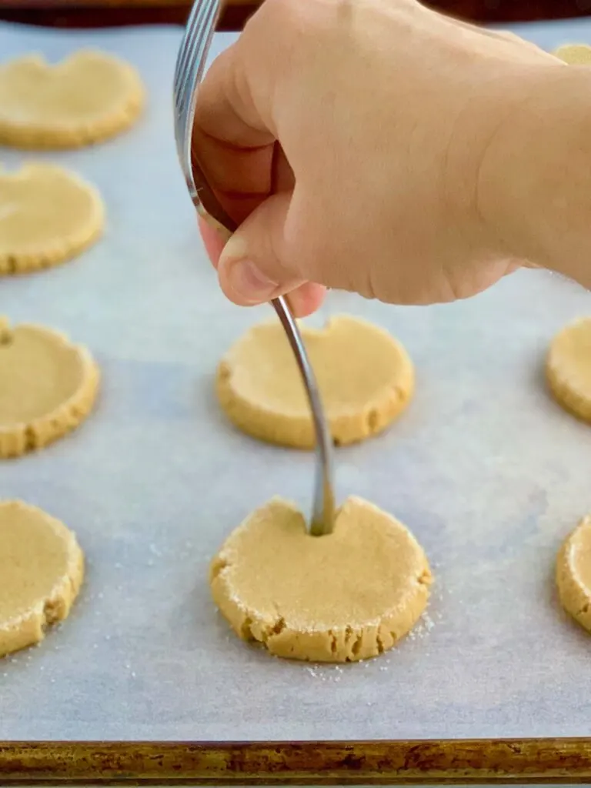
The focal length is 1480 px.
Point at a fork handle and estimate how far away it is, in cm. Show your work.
Location: (315, 401)
Edge pixels: (201, 205), (331, 531)
Apparent span = sqrt((331 - 201)**2 + (531 - 205)**2) = 351 px
Actual span ~ 9.9 cm
Distance from the camera = focal length * actual span / apparent span = 1480 * 9.9 / 351 = 41.7 cm
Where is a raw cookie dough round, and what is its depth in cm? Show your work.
Location: (322, 582)
Edge pixels: (209, 579), (427, 585)
Apparent span = sqrt((427 - 209)**2 + (585 - 579)**2) = 218 px
Actual span ~ 6.1 cm
Distance from the camera = focal length * actual span / apparent span = 1480 * 6.1 / 218 = 41.4 cm
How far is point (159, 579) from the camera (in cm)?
42.5
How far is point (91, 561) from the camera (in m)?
0.431
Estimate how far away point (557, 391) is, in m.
0.482
